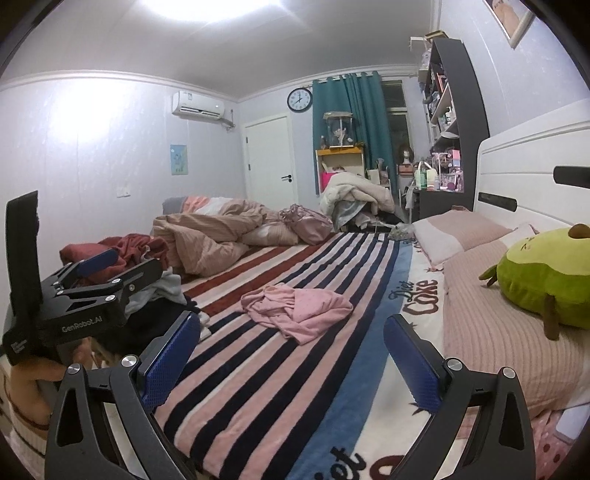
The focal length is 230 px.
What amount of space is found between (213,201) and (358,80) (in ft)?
8.85

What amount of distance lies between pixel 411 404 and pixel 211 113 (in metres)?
3.62

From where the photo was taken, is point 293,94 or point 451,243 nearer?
point 451,243

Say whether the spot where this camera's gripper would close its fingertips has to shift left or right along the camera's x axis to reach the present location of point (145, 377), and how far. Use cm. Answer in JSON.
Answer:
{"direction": "left", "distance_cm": 6.0}

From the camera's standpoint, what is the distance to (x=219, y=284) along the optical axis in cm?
82.5

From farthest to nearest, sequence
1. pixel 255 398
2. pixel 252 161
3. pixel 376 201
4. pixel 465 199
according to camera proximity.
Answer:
pixel 252 161
pixel 376 201
pixel 465 199
pixel 255 398

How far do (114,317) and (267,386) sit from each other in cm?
32.5

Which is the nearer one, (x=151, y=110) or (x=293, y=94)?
(x=151, y=110)

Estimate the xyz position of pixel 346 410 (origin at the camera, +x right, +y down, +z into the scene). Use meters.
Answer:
(0.089, 0.252, 0.289)

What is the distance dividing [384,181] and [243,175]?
2329 mm

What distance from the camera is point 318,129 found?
9.380ft

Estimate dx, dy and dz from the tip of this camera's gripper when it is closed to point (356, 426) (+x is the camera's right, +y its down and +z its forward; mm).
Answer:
(97, 225, 125)

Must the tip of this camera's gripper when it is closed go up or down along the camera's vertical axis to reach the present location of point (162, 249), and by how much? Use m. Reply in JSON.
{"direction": "up", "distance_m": 0.040}

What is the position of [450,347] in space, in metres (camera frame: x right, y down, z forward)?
(0.310, 0.188, 0.334)

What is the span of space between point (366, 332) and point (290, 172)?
10.490 feet

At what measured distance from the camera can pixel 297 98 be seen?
2.94m

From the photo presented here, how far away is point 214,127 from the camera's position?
9.869 ft

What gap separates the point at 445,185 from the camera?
138.2 centimetres

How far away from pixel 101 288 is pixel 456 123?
1.86m

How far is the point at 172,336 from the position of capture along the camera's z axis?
3.68 inches

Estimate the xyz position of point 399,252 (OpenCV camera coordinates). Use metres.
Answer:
(0.520, 0.007, 1.008)

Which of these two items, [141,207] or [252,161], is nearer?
[141,207]

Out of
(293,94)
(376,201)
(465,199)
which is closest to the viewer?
(465,199)

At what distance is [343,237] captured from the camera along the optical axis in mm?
1363

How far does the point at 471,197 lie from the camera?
112.8cm

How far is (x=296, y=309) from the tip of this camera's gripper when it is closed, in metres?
0.45

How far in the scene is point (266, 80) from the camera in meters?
2.78
